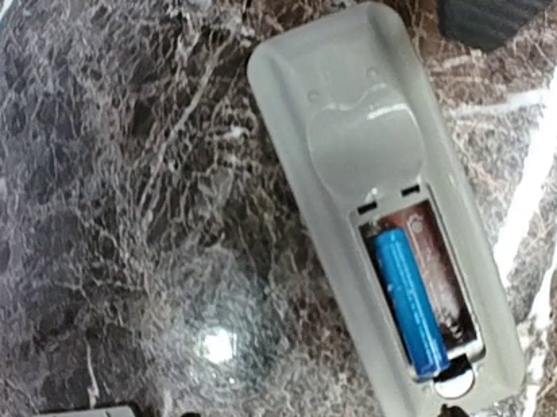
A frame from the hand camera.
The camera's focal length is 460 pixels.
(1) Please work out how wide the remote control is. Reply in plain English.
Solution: 47 mm or so.
